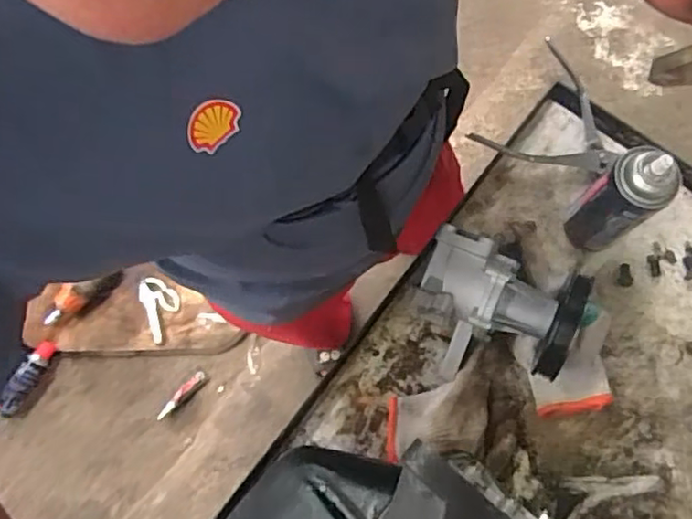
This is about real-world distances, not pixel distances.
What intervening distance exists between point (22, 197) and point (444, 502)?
0.295m

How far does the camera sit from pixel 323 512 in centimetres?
48.3

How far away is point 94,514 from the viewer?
1.384m

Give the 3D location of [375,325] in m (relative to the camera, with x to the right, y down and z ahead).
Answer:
(0.031, 0.069, 0.645)

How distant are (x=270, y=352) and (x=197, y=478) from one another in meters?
0.324

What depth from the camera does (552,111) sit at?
0.703m

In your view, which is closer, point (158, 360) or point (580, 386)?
point (580, 386)

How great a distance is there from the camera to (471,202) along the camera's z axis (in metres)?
0.675

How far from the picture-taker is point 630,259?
657mm

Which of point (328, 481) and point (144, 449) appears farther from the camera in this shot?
point (144, 449)

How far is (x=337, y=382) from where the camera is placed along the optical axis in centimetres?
63.3

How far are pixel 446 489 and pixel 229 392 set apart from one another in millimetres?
1161

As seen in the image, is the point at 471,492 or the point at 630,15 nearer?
the point at 471,492

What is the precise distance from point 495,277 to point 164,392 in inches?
44.59

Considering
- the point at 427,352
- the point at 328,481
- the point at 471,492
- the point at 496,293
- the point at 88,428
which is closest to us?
the point at 471,492

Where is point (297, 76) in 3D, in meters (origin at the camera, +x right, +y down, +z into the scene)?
(-0.025, -0.095, 0.323)

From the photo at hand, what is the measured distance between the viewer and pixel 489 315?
1.835 ft

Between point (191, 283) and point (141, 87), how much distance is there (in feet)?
1.245

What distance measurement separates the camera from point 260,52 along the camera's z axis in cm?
29.3

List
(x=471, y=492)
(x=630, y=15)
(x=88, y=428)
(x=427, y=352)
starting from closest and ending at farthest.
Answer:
(x=471, y=492) < (x=427, y=352) < (x=88, y=428) < (x=630, y=15)

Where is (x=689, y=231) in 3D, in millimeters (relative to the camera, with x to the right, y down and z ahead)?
(376, -30, 661)

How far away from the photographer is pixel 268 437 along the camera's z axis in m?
1.474

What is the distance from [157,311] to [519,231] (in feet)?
3.603
